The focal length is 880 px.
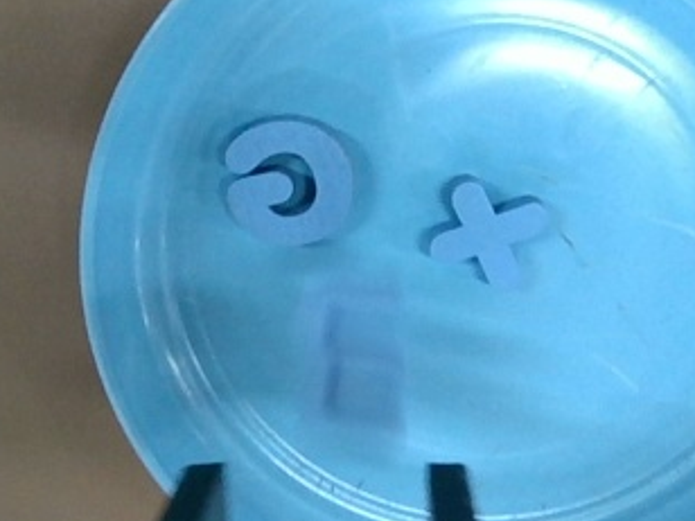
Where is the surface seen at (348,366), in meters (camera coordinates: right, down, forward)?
(0.001, 0.027, 0.225)

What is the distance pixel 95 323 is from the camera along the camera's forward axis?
0.210 m

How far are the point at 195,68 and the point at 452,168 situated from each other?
6.5 cm

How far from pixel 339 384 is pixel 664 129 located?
10.2 centimetres

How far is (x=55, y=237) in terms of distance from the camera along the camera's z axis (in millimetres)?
225

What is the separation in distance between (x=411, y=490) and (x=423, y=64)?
0.111m

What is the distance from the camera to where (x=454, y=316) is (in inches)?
8.69

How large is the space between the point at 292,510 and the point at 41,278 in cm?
8.8

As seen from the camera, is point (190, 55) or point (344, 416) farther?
point (344, 416)

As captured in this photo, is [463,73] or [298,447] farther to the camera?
[298,447]

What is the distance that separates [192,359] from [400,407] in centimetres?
5.4

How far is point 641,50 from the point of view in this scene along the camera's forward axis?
0.198m

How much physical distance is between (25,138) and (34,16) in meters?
0.030

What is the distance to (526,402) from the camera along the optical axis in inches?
8.92

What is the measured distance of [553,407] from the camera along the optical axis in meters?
0.227

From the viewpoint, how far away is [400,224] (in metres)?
0.214

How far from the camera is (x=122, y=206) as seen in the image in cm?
20.5

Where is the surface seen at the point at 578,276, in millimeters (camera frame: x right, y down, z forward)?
(58, 4, 217)

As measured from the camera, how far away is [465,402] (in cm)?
22.7

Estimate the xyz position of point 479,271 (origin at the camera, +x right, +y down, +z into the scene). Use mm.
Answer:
(33, 3, 218)
